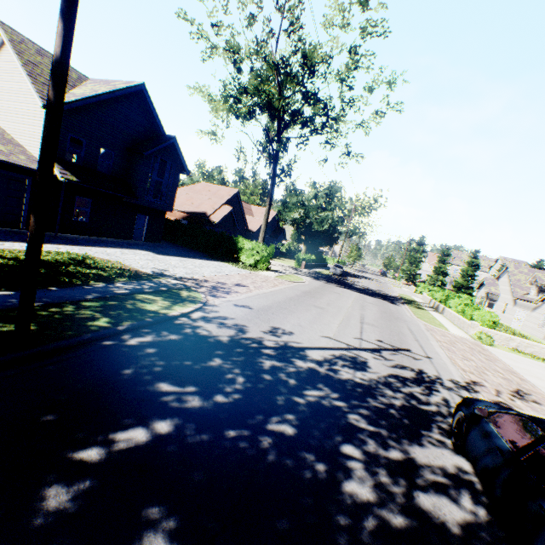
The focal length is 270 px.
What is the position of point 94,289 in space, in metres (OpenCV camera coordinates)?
(-5.77, 0.54, 8.81)

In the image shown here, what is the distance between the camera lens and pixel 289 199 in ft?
145

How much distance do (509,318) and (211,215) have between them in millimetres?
38850

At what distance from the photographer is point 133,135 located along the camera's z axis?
20.0 m

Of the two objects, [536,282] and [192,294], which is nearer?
[192,294]

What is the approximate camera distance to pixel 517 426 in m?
4.10

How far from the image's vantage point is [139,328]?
7102 mm

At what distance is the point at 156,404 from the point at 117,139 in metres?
20.5

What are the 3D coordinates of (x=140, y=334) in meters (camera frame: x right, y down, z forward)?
(-3.32, 1.55, 6.82)

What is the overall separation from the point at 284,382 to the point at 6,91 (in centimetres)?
2353

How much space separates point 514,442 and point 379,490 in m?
2.08

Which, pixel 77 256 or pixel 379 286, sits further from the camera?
pixel 379 286

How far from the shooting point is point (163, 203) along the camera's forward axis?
75.7ft

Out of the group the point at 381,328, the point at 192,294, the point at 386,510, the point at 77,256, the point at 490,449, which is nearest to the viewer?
the point at 386,510

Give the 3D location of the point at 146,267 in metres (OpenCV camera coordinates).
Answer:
(-6.53, -0.24, 14.08)

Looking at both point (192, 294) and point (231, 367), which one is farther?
point (192, 294)

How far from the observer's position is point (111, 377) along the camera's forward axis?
4.90m

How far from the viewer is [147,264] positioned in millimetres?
14992

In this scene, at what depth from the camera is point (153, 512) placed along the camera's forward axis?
115 inches

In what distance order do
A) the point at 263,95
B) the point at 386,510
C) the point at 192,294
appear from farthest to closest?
the point at 263,95
the point at 192,294
the point at 386,510

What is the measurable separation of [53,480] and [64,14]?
663 cm

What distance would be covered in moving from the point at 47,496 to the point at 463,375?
465 inches

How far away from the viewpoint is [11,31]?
16.2 m
